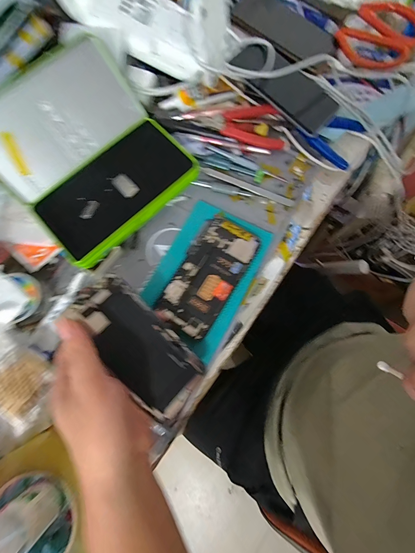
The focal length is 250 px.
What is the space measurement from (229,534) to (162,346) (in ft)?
3.403

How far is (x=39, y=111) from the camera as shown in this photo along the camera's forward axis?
0.293m

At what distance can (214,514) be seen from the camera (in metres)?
0.898

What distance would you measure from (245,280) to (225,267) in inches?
1.17

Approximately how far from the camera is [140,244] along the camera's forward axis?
0.327m

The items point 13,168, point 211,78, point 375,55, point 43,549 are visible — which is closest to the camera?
point 43,549

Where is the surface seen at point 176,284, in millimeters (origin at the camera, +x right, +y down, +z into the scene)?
(-37, 10, 303)

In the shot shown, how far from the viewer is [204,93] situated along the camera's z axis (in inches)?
13.80

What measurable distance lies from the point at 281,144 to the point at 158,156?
0.559 ft

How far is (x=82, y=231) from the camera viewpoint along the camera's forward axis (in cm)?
36.2

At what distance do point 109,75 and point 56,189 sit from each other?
0.153 m

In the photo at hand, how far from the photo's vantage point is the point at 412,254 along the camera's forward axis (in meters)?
0.799

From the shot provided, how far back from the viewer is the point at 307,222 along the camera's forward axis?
33.7cm

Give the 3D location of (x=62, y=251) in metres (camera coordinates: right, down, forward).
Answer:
(-0.164, -0.028, 0.285)

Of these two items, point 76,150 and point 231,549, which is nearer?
point 76,150

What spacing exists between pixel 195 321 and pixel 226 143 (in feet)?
0.817

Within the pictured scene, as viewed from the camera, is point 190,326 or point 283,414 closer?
point 190,326

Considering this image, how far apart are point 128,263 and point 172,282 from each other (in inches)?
2.55

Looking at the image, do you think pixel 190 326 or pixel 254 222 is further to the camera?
pixel 254 222

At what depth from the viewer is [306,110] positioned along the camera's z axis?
0.416 m

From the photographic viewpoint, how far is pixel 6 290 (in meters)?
0.270

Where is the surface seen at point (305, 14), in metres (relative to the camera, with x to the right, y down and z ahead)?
(0.150, -0.401, 0.384)

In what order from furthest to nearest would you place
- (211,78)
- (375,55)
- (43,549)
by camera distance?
(375,55) → (211,78) → (43,549)
